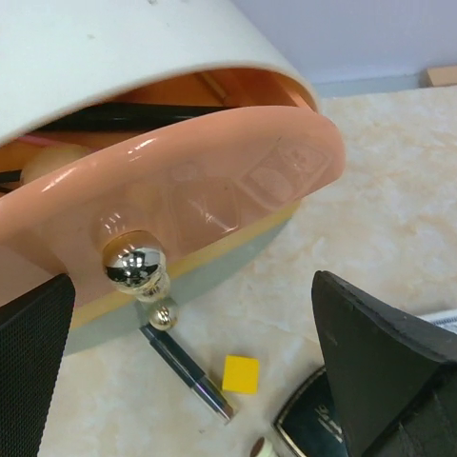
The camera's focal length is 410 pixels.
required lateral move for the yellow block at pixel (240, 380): right
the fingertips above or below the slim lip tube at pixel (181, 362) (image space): above
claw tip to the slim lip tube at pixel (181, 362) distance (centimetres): 19.1
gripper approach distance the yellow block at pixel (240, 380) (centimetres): 2.9
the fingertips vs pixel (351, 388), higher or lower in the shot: higher
